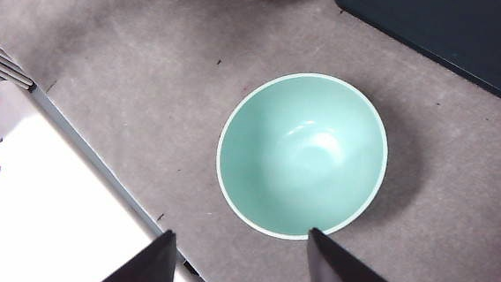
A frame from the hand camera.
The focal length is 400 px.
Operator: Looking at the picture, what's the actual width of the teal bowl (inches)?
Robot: 4.7in.
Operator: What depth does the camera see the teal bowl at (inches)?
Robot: 13.1in.
